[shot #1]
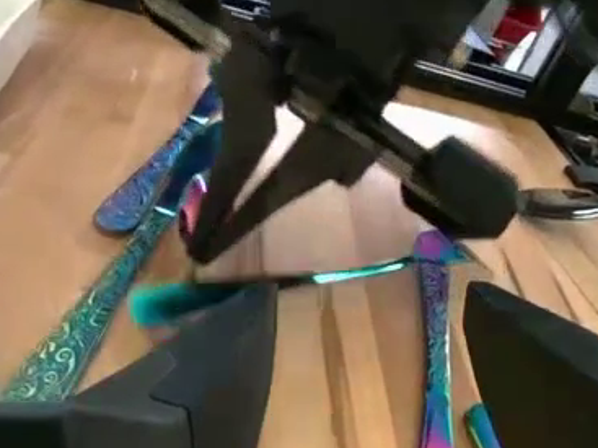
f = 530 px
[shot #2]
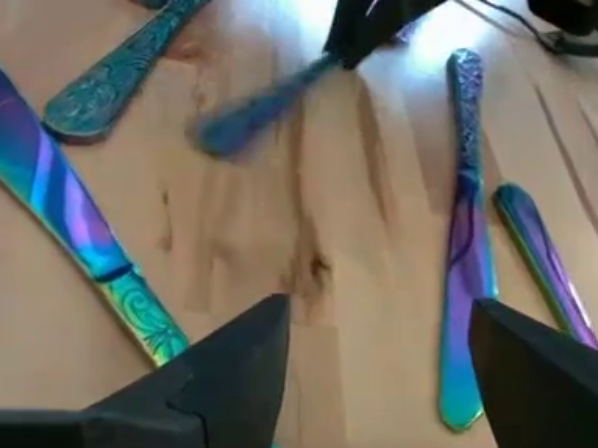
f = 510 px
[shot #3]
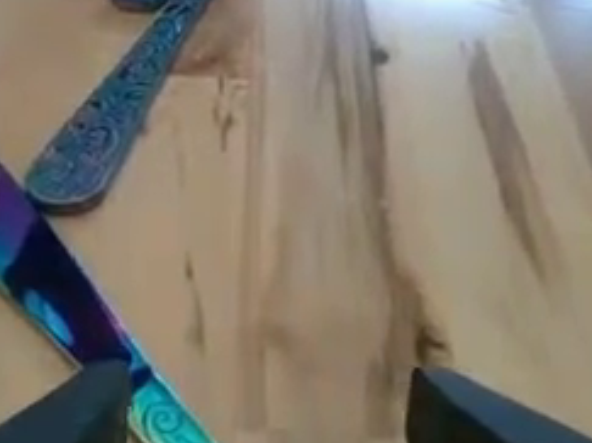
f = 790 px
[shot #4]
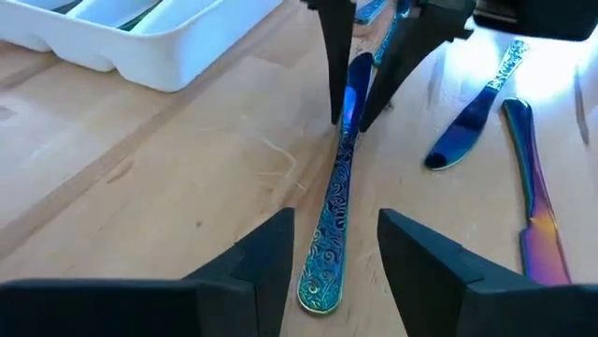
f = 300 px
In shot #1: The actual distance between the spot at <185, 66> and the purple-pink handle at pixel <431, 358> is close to 27 centimetres.
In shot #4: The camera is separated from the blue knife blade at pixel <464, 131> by 21 centimetres.
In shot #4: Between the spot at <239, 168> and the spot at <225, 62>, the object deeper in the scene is the spot at <225, 62>.
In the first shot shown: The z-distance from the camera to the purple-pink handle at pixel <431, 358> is 23 centimetres.
